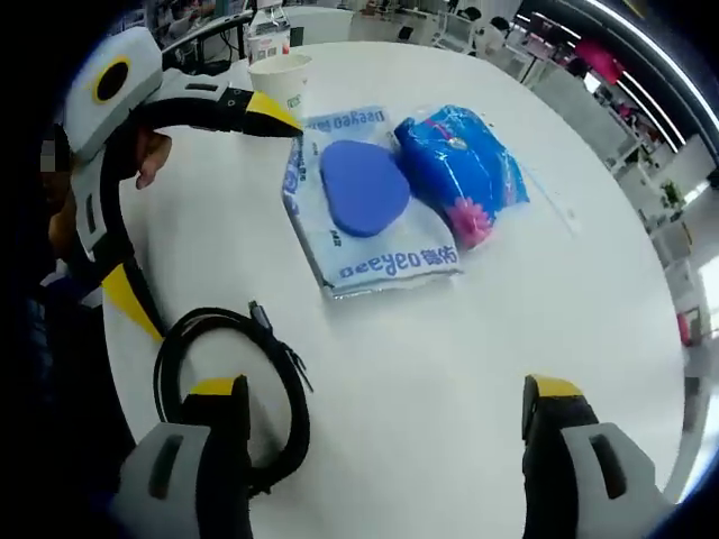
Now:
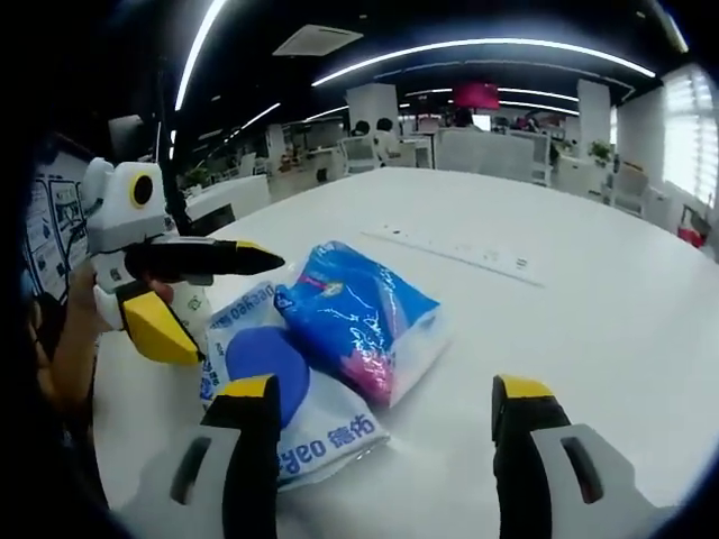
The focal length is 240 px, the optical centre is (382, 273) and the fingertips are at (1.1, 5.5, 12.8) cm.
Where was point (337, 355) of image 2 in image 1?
[452, 194]
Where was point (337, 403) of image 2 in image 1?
[431, 230]
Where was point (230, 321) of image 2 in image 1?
[330, 128]
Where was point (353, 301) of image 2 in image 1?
[474, 162]
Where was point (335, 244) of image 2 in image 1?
[469, 112]
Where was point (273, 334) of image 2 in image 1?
[381, 154]
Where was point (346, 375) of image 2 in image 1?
[446, 212]
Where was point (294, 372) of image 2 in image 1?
[397, 191]
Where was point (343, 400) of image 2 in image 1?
[436, 229]
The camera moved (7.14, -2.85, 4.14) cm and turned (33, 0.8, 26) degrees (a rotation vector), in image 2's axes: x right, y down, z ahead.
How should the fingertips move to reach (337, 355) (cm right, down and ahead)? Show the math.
Match in image 1: (452, 194)
Lens distortion: small
Without the rotation = (452, 194) rotated by (-33, -0.8, -26) degrees = (436, 310)
Shift in x = 436 - 337 = 99 px
Pixels from centre = 436 - 382 = 54 px
Depth = (focal length · move right - pixels from centre · move ahead) / shift = (240 · 7.14 - 54 · 4.14) / 99 = (1713.6 - 223.56) / 99 = 1490.04 / 99 = 15.1 cm
Right of the camera ≈ -3.0 cm
Down from the camera ≈ 5.5 cm
From the fingertips = (right, down, depth) - fingertips = (-3.0, 5.5, 15.1) - (1.1, 5.5, 12.8) = (-4.1, 0.0, 2.3) cm
Between the fingers? no
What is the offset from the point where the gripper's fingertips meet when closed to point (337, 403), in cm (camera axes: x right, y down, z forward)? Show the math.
Match in image 1: (431, 230)
Lens distortion: noticeable, but triangulation still works here
Without the rotation = (431, 230) rotated by (-33, -0.8, -26) degrees = (437, 351)
Shift in x = 437 - 337 = 100 px
Pixels from centre = 437 - 382 = 55 px
Depth = (focal length · move right - pixels from centre · move ahead) / shift = (240 · 7.14 - 55 · 4.14) / 100 = (1713.6 - 227.7) / 100 = 1485.9 / 100 = 14.9 cm
Right of the camera ≈ -3.2 cm
Down from the camera ≈ 9.3 cm
From the fingertips = (right, down, depth) - fingertips = (-3.2, 9.3, 14.9) - (1.1, 5.5, 12.8) = (-4.3, 3.8, 2.1) cm
Between the fingers? no
